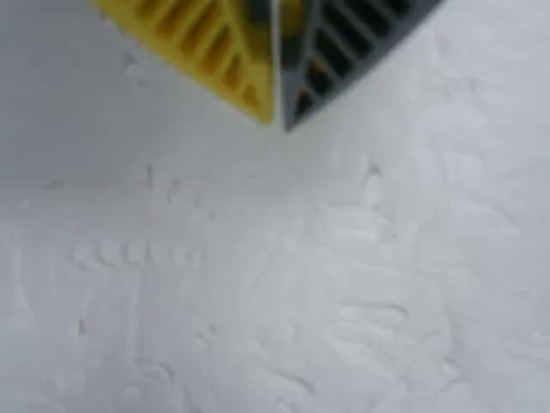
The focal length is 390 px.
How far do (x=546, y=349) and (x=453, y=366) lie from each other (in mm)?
37

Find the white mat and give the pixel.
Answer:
(275, 285)

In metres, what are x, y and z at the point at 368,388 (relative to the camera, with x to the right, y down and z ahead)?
(0.038, 0.069, 0.146)

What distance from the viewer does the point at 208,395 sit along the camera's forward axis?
0.479 ft

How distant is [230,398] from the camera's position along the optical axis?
146 mm

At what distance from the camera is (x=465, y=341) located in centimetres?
15.0

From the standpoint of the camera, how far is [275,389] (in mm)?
147

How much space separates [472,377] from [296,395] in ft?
0.216

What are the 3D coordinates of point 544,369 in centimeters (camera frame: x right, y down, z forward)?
(10.5, 6.3, 14.7)

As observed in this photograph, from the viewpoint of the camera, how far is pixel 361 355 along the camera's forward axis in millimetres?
149

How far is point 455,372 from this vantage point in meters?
0.147

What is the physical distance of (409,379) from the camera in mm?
146

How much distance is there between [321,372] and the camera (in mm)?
148
